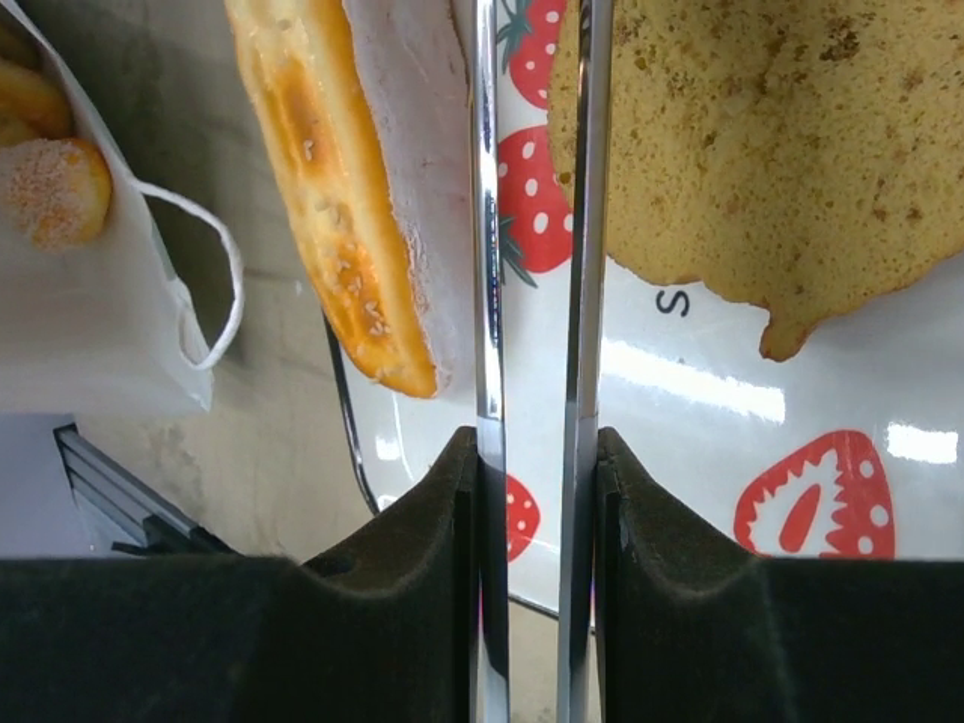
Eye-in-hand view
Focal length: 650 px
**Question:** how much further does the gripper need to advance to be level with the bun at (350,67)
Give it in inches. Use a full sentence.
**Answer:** The bun at (350,67) lies ahead of the gripper tips, along the gripper axis, by 4 in.

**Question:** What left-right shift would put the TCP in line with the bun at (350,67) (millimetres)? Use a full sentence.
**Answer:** The horizontal offset in the image from the tool tip to the bun at (350,67) is 56 mm left.

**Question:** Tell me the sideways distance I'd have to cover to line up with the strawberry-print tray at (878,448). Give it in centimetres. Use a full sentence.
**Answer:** Relative to the jaws, the side-to-side position of the strawberry-print tray at (878,448) is 9 cm right.

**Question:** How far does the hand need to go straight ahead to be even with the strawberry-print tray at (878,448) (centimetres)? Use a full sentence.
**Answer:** In the gripper's forward direction, the gap from the tips to the strawberry-print tray at (878,448) measures 1 cm.

